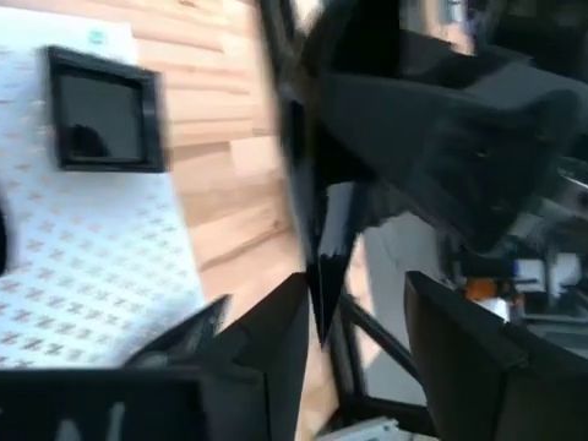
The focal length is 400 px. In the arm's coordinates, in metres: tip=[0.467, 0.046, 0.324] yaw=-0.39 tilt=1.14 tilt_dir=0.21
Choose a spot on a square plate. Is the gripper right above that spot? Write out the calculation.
Square plate: at (101, 110)
Going straight down, the gripper lands at: (28, 295)
Offset right in the picture ≈ 0.015 m
Offset up in the picture ≈ 0.102 m
Picture right, in the arm's axes = (cos(yaw), sin(yaw)) = (cos(-0.39), sin(-0.39)) = (0.925, -0.380)
Picture up, in the arm's axes = (-sin(yaw), cos(yaw)) = (0.380, 0.925)
Move = offset right · picture right + offset up · picture up = 0.015 · (0.925, -0.380) + 0.102 · (0.380, 0.925) = (0.053, 0.089) m
New position = tip + move = (0.467, 0.046) + (0.053, 0.089) = (0.520, 0.135) m
Length of the move = √(0.053² + 0.089²) = 0.104 m
Lined up (within 0.02 m)? 0.104 ≥ 0.02, so no
